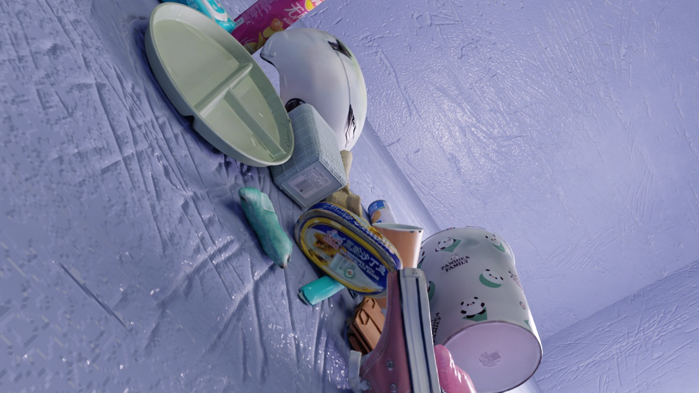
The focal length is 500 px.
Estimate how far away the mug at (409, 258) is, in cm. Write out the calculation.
Endpoints: (381, 223), (386, 308)
Real span ~ 12.9 cm
Span in the image = sqrt((386 - 381)**2 + (308 - 223)**2) = 85 px
Depth = focal length * real span / span in the image = 500 * 12.9 / 85 = 75.9 cm
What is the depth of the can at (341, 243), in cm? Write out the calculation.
Endpoints: (298, 218), (386, 291)
Real span ~ 14.4 cm
Span in the image = sqrt((386 - 298)**2 + (291 - 218)**2) = 114 px
Depth = focal length * real span / span in the image = 500 * 14.4 / 114 = 63.2 cm
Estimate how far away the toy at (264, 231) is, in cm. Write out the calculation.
Endpoints: (244, 187), (284, 268)
Real span ~ 9.6 cm
Span in the image = sqrt((284 - 244)**2 + (268 - 187)**2) = 90 px
Depth = focal length * real span / span in the image = 500 * 9.6 / 90 = 53.3 cm
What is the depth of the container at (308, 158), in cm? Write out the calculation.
Endpoints: (288, 112), (336, 191)
Real span ~ 13.2 cm
Span in the image = sqrt((336 - 288)**2 + (191 - 112)**2) = 92 px
Depth = focal length * real span / span in the image = 500 * 13.2 / 92 = 71.7 cm
